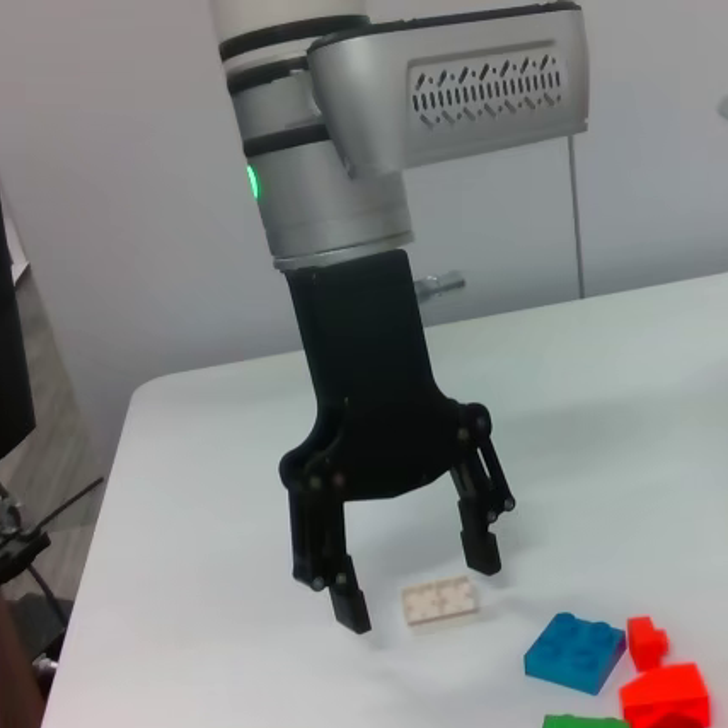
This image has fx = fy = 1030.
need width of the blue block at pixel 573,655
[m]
0.034 m, roughly.
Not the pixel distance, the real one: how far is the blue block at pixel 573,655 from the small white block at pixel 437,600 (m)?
About 0.077 m apart.
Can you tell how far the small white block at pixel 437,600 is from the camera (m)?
The depth is 0.466 m.
